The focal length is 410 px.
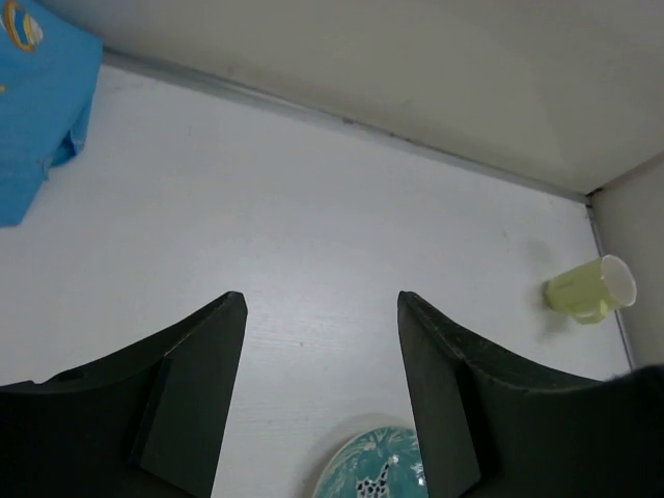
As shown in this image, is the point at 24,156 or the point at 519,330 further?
the point at 519,330

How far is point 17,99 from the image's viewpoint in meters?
0.398

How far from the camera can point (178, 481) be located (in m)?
0.088

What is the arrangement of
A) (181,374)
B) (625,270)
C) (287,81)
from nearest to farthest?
1. (181,374)
2. (287,81)
3. (625,270)

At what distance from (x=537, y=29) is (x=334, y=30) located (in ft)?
0.865

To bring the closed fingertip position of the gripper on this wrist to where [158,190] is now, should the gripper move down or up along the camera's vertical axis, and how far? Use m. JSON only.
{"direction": "up", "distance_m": 0.092}

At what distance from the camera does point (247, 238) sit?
0.500 meters

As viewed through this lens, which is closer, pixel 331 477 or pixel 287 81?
pixel 331 477

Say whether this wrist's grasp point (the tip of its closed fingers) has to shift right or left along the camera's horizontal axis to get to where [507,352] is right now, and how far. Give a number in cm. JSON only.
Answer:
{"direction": "right", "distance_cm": 4.4}

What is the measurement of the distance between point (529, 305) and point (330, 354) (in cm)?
38.3

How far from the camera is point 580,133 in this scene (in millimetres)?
716

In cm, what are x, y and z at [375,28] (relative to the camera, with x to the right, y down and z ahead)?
(5.1, -28.6, 51.0)

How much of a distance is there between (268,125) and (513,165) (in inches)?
19.56

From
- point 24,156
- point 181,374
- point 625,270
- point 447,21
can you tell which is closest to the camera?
point 181,374

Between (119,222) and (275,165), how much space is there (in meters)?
0.211

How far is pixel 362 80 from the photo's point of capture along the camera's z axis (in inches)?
23.06

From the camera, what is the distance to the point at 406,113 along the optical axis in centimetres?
65.2

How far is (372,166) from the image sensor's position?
637 millimetres

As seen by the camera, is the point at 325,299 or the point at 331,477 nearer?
the point at 331,477

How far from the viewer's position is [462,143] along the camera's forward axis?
72.7 cm

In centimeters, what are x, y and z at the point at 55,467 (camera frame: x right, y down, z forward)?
(-3.8, 2.9, 5.5)

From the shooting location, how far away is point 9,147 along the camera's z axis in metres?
0.388

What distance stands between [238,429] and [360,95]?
0.486m

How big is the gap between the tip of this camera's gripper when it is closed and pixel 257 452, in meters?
0.343

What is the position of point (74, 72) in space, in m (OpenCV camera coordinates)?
(-0.283, -0.199, 0.436)

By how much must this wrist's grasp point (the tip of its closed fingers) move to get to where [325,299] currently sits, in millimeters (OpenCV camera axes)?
(-6, 40, 367)

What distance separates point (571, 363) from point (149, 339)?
74.6 cm
